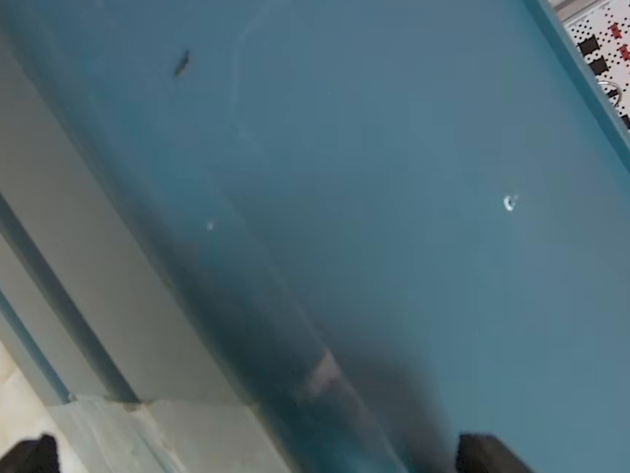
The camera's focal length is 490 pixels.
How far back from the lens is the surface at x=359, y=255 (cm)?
10.7
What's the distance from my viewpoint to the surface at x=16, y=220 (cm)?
12.7
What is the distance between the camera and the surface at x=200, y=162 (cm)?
8.2
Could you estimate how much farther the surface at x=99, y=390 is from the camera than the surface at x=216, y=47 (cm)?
5.4
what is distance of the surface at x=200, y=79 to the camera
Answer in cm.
9.1
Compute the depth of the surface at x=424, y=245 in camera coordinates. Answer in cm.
12.2
